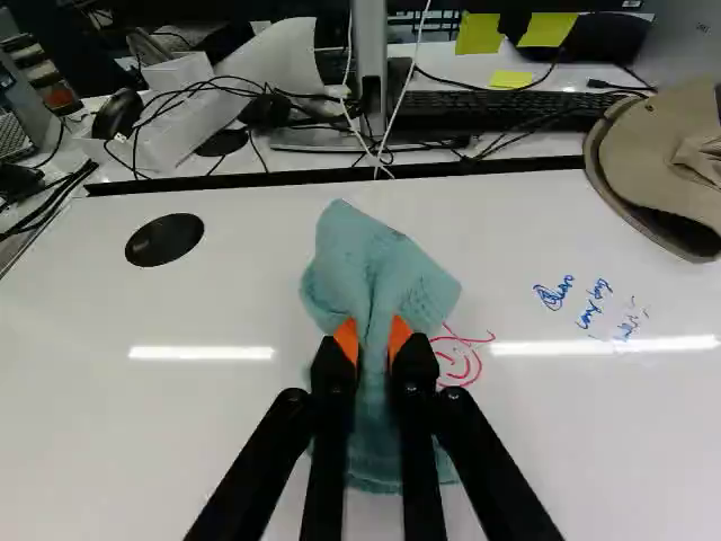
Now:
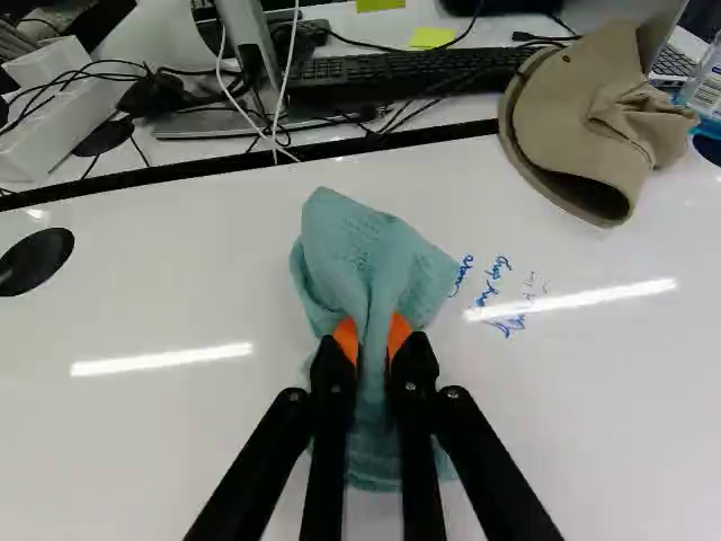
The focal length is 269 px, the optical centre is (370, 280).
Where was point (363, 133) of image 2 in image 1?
[457, 158]
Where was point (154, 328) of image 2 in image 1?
[286, 307]
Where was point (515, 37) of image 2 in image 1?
[590, 84]
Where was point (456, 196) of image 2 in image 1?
[550, 221]
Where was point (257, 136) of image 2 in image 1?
[362, 154]
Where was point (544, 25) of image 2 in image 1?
[618, 75]
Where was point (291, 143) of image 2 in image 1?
[392, 162]
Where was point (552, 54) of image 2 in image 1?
[636, 103]
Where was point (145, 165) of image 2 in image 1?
[264, 169]
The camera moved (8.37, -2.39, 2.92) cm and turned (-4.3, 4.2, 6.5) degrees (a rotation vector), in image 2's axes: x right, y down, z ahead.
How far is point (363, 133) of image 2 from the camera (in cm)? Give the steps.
In image 1: (457, 158)
Lens distortion: small
With the camera's turn undone = (457, 158) rotated by (4.3, -4.2, -6.5) degrees = (423, 127)
Shift in x = 423 − 363 = 60 px
Pixels from centre = 423 − 370 = 53 px
Depth = (focal length × move right − pixels from centre × move ahead) ÷ shift = (269 × 8.37 − 53 × 2.92) ÷ 60 = (2251.53 − 154.76) ÷ 60 = 2096.77 ÷ 60 = 34.9 cm
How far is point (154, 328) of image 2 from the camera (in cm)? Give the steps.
In image 1: (286, 307)
Lens distortion: small
With the camera's turn undone = (286, 307) rotated by (4.3, -4.2, -6.5) degrees = (267, 298)
Shift in x = 267 − 154 = 113 px
Pixels from centre = 267 − 370 = -103 px
Depth = (focal length × move right − pixels from centre × move ahead) ÷ shift = (269 × 8.37 − (-103) × 2.92) ÷ 113 = (2251.53 − (-300.76)) ÷ 113 = 2552.29 ÷ 113 = 22.6 cm
